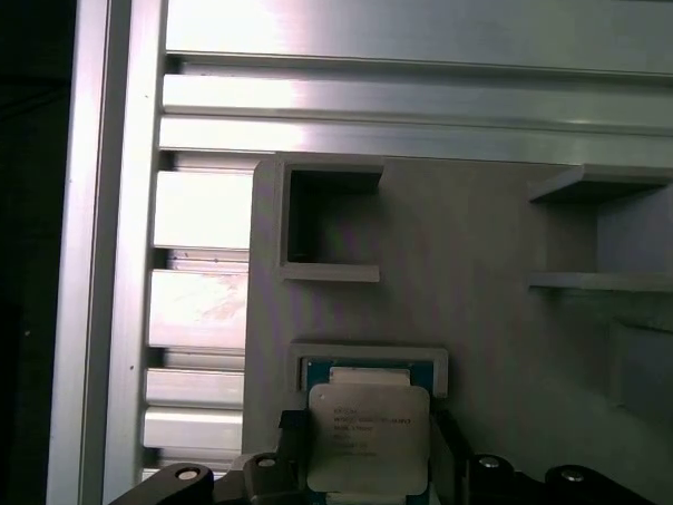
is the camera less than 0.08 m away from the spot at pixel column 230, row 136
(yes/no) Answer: no
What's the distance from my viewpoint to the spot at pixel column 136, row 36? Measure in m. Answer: Around 0.183 m.
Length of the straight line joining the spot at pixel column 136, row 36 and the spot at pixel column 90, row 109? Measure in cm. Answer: My estimate is 3.6 cm.
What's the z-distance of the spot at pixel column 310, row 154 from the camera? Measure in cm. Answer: Around 17.5 cm.
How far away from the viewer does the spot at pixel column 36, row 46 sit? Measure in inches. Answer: It's 40.8 in away.
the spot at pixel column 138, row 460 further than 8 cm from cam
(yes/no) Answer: yes
